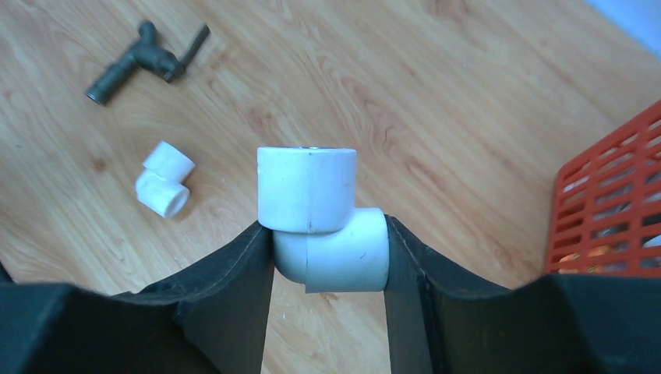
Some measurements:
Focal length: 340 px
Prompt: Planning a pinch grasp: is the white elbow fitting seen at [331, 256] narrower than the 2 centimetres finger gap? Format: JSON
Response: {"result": false}

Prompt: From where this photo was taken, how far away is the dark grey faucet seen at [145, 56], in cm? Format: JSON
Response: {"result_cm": 34.4}

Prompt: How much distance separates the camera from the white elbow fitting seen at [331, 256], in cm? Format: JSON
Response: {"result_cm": 11.6}

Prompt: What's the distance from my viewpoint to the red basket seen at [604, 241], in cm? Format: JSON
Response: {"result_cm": 25.5}

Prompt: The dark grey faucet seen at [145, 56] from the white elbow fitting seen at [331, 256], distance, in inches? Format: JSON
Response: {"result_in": 13.3}

